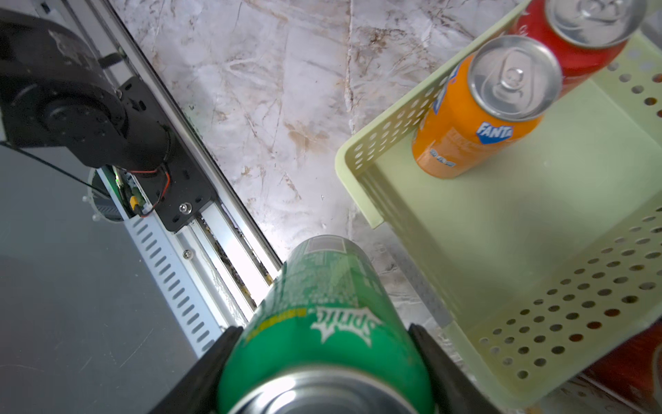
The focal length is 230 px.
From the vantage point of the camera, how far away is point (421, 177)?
0.838 ft

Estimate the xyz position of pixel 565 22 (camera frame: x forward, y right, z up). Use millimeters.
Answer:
(145, 151, 107)

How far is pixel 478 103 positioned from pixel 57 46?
0.293m

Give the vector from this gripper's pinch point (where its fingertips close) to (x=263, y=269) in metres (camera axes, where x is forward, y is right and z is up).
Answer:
(0.177, -0.074, -0.019)

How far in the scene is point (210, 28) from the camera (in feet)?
1.033

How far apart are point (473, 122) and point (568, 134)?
0.183 m

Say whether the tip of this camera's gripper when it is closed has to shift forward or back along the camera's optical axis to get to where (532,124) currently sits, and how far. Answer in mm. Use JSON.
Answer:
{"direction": "forward", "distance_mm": 50}

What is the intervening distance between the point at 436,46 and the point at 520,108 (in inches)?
7.12

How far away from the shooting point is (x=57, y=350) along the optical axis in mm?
281

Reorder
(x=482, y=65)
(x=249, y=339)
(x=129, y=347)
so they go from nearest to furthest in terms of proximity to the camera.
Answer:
1. (x=249, y=339)
2. (x=482, y=65)
3. (x=129, y=347)

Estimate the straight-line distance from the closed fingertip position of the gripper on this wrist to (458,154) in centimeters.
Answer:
16.5

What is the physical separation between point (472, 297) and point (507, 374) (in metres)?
0.074

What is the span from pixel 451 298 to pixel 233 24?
0.411m

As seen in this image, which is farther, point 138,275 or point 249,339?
point 138,275

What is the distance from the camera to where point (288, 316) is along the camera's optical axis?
66mm

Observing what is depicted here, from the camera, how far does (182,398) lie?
2.45 inches

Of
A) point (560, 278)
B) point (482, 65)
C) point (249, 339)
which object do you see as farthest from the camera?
point (560, 278)

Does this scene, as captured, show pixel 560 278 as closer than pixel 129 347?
Yes

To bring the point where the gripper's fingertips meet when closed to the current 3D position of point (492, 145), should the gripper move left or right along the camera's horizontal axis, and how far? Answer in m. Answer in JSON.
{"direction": "right", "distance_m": 0.114}

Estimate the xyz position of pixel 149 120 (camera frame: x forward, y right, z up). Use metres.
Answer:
(0.263, -0.200, 0.090)

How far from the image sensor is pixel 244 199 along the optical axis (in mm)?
280

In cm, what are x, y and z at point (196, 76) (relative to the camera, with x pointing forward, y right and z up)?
(30.8, -17.3, 16.0)

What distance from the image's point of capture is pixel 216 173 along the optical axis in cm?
28.9

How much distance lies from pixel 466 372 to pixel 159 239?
1.199ft

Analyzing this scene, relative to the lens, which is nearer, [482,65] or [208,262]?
[482,65]

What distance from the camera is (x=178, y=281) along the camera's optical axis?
0.274 m

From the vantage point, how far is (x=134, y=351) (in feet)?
0.887
